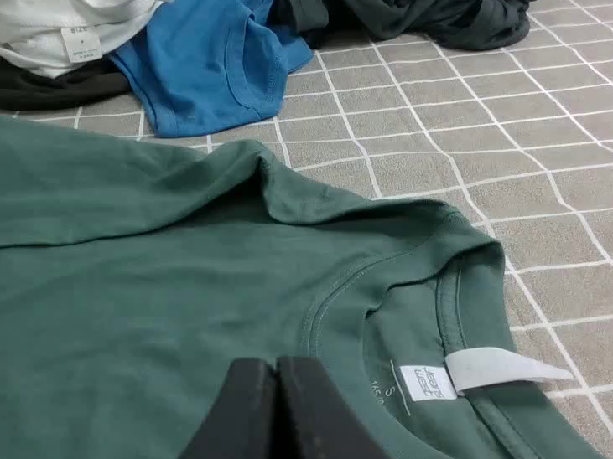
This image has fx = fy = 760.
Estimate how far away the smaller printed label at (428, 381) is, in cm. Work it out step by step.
Real span ≈ 1.9 cm
Opposite edges: (404, 384), (450, 380)
Span in pixels = √((450 - 404)² + (384 - 380)²) = 46 px
Distance from the camera = focal length · real span / span in pixels = 760 · 1.9 / 46 = 31.4 cm
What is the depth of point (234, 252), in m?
0.405
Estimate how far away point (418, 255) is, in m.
0.382
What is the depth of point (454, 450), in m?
0.287
